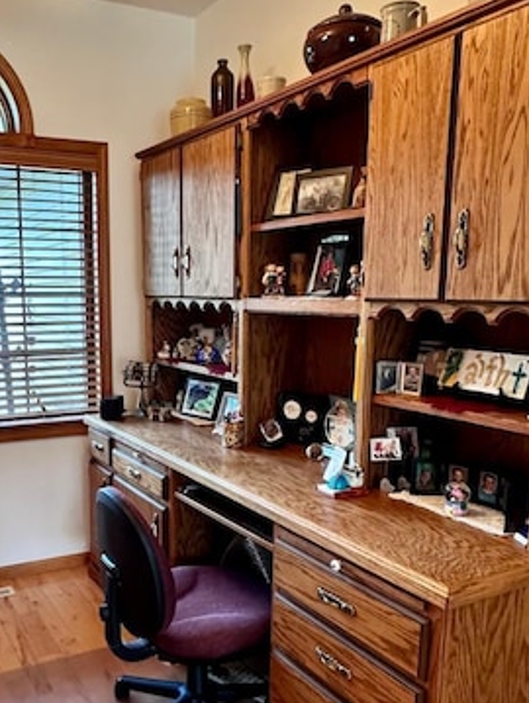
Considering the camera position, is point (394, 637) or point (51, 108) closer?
point (394, 637)

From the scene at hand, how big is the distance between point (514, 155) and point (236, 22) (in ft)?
6.72

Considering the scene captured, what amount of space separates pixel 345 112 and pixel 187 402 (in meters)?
1.44

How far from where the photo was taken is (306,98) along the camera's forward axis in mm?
2341

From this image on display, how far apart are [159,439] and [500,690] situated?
1.61m

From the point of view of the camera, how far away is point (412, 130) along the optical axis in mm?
1931

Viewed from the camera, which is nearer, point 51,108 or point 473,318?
point 473,318

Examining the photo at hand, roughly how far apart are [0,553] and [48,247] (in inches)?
61.6

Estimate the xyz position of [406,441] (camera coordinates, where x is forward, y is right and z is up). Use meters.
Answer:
(2.11, 0.42, -0.29)

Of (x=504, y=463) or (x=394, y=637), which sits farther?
(x=504, y=463)

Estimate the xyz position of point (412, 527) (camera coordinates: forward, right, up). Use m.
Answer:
(1.77, 0.37, -0.47)

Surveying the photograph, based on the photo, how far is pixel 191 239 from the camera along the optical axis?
296 cm

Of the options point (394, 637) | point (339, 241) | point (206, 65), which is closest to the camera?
point (394, 637)

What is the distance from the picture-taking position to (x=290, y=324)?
9.17ft

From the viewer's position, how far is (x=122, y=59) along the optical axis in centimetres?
338

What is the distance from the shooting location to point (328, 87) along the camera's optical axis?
2237mm

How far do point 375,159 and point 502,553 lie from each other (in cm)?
113

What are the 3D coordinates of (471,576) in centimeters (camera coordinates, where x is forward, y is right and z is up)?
(148, 44, -50)

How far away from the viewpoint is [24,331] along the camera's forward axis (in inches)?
126

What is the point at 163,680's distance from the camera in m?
2.30

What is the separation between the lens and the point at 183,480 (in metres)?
2.49

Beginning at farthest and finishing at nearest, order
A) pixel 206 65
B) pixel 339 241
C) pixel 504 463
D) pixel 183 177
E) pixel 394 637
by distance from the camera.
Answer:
pixel 206 65
pixel 183 177
pixel 339 241
pixel 504 463
pixel 394 637

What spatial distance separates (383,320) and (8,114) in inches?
83.8
